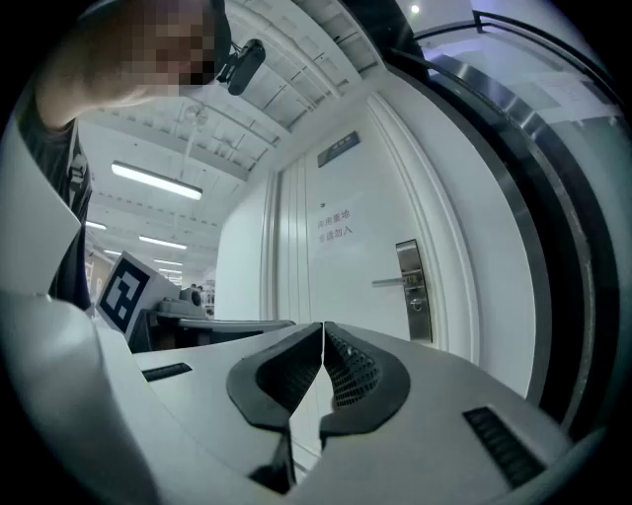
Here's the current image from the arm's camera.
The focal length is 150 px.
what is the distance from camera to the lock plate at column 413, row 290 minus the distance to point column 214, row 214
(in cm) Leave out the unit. -183.3
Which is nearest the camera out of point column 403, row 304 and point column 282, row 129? point column 403, row 304
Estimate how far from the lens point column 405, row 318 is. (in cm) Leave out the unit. 40.9
